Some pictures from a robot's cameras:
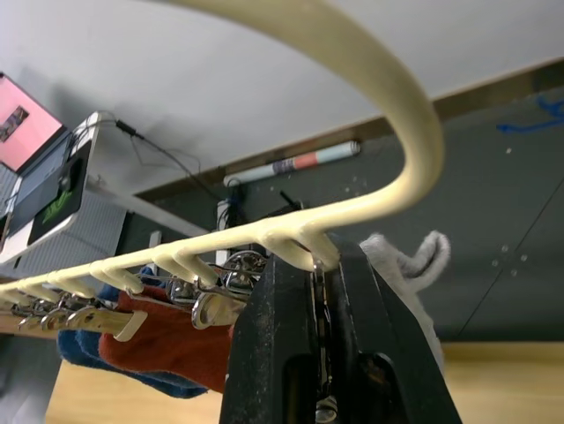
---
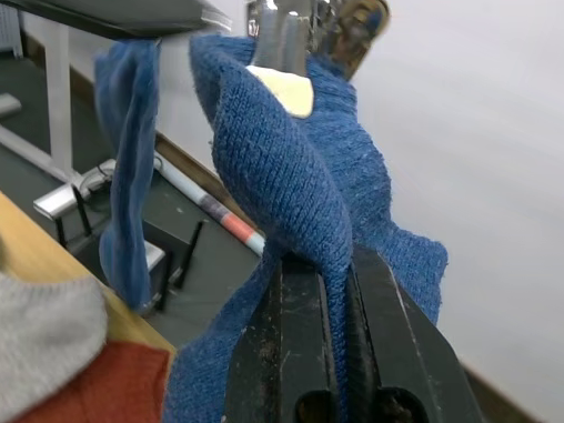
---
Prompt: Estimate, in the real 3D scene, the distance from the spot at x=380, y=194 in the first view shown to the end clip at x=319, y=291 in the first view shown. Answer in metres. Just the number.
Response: 0.024

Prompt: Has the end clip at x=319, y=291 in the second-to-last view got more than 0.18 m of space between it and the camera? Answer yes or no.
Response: No

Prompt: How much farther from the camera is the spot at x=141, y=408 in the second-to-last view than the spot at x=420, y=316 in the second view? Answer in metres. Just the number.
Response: 0.353

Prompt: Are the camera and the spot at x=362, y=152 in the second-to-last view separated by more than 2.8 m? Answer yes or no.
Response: No

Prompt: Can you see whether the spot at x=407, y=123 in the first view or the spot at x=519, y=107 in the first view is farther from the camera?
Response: spot at x=519, y=107 in the first view

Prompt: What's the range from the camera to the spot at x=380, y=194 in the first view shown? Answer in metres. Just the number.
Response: 0.066

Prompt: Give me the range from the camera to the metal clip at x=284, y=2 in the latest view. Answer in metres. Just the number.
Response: 0.127

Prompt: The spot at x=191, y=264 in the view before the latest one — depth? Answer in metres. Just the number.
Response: 0.086

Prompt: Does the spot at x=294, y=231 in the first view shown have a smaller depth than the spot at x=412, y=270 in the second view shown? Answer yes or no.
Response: Yes

